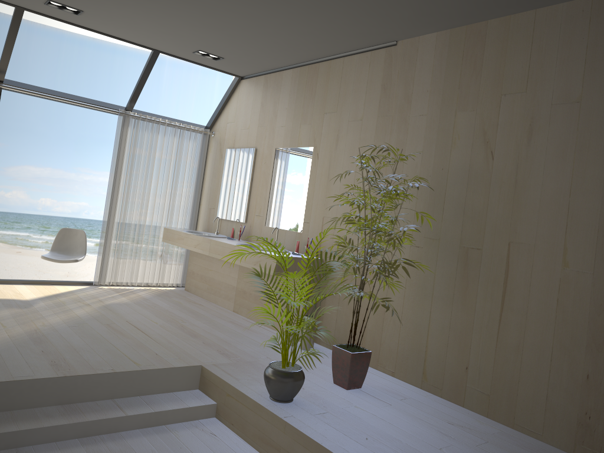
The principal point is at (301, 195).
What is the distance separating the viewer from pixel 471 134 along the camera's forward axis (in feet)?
12.5

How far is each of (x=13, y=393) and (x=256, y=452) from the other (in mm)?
1432

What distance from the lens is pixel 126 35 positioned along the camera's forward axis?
5394mm

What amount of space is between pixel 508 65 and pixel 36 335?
3948 mm

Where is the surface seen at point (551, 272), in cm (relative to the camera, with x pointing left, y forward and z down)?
(-155, 323, 48)

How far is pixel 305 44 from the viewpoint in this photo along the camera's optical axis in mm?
4928

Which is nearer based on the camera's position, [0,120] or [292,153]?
[292,153]

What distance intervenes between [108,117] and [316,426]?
47.9ft

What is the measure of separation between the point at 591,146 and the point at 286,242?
3.03 metres

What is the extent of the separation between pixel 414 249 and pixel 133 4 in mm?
3138

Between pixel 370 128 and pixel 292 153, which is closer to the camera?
pixel 370 128

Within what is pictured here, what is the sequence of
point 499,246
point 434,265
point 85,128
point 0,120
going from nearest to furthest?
point 499,246
point 434,265
point 0,120
point 85,128

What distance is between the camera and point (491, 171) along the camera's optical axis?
3.65 m

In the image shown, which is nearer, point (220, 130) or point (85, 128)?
point (220, 130)

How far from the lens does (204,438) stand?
3170 millimetres

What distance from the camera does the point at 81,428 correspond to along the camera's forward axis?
117 inches

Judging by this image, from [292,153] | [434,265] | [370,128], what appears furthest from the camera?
[292,153]

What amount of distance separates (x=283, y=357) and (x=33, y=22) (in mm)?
14860

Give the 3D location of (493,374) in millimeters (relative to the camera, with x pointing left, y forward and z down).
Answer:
(-1263, 3444, 1185)

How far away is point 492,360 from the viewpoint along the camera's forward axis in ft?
11.4

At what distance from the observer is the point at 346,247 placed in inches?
142

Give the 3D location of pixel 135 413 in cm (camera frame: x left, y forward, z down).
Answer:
(101, 317, 133)

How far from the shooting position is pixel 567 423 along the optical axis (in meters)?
3.05
